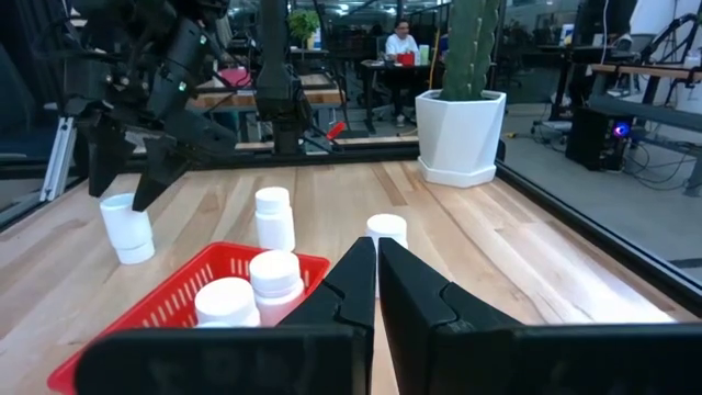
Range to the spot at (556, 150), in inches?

140.2

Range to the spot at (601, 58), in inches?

134.8

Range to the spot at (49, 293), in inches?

13.6

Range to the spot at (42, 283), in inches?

14.2

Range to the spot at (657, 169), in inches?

115.4

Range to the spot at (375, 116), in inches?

161.1

